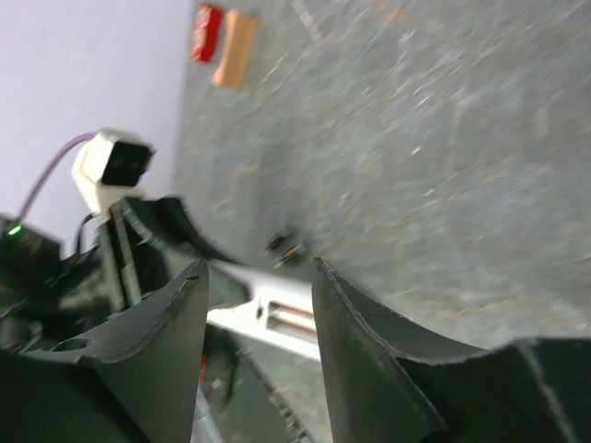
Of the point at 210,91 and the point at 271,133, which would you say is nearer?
the point at 271,133

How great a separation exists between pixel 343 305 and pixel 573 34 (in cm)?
15.2

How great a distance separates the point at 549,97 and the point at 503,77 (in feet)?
0.080

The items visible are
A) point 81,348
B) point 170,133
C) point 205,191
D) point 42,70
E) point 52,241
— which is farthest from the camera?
point 170,133

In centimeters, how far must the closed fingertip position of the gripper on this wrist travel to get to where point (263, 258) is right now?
22.7

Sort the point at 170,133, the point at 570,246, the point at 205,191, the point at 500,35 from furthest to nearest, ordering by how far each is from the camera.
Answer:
1. the point at 170,133
2. the point at 205,191
3. the point at 500,35
4. the point at 570,246

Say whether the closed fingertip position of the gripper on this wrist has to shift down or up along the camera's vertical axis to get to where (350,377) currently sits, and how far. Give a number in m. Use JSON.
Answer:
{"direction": "down", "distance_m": 0.017}

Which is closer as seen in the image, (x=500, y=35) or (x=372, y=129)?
(x=500, y=35)

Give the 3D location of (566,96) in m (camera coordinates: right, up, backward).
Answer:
(0.108, 0.050, -0.167)

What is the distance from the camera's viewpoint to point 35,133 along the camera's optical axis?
0.588 meters

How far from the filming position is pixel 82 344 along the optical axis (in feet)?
0.226

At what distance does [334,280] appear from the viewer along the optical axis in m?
0.118

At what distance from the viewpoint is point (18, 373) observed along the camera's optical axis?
3.9 cm

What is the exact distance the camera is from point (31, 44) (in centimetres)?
55.6

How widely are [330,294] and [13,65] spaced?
65.9 cm

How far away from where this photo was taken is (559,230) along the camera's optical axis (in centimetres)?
16.7

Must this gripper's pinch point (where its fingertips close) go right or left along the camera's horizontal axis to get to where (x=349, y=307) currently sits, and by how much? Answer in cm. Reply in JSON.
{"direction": "right", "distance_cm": 2.7}

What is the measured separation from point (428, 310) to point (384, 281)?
0.034 metres

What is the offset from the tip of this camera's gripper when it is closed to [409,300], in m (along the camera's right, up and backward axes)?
(0.077, -0.027, -0.080)

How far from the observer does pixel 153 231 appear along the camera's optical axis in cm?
28.5

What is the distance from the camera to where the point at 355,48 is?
0.277m

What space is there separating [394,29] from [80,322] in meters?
0.346

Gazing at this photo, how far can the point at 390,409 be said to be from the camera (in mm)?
62

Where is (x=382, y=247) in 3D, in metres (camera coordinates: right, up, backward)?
(0.052, -0.016, -0.247)

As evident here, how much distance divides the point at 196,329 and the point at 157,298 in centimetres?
2.4

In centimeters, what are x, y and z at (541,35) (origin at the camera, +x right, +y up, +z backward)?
(10.3, 7.9, -17.6)
